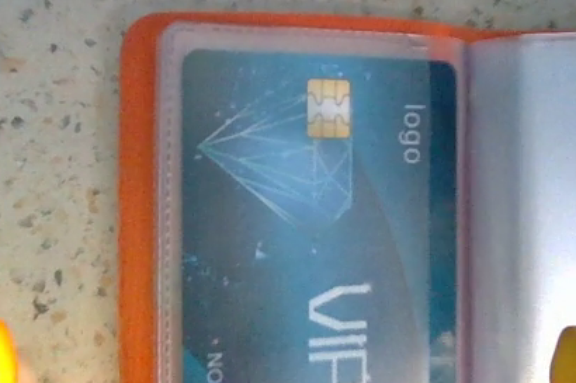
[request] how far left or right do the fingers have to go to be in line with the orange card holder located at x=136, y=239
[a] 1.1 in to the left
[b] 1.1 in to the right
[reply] [a] 1.1 in to the left
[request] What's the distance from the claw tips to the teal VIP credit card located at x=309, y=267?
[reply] 0.6 in.
